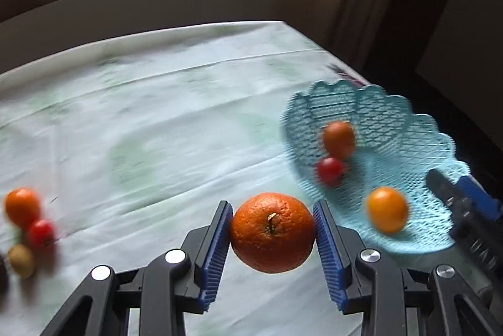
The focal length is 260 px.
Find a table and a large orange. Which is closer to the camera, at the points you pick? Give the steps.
Table: at (150, 116), depth ≈ 26.3 cm
Large orange: at (272, 232), depth ≈ 9.6 cm
Depths: 9.6 < 26.3
Answer: large orange
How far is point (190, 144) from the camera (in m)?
0.249
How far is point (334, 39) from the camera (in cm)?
85.4
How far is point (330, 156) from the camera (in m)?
0.260
